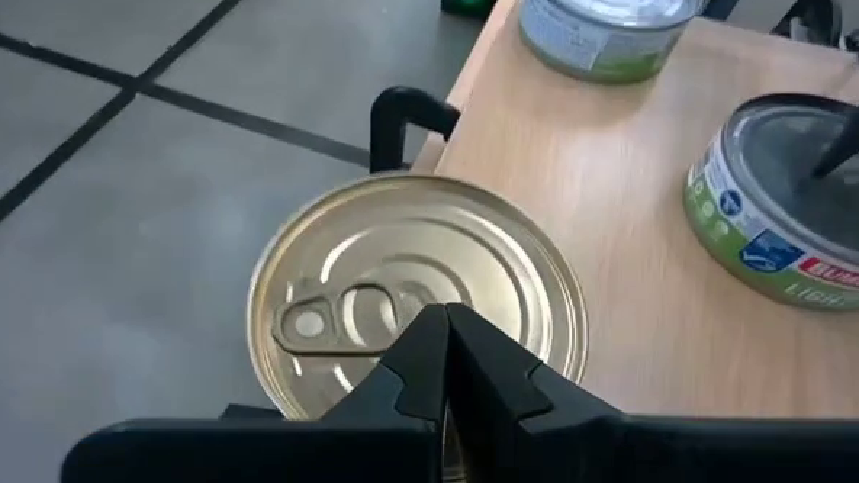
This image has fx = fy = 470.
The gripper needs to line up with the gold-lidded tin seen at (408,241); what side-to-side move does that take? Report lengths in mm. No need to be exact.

10 mm to the left.

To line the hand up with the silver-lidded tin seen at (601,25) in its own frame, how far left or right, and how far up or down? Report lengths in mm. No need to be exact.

77 mm to the right; 77 mm up.

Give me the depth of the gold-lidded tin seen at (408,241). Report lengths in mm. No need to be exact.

150 mm.

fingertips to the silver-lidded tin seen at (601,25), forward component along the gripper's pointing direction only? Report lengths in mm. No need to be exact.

135 mm.

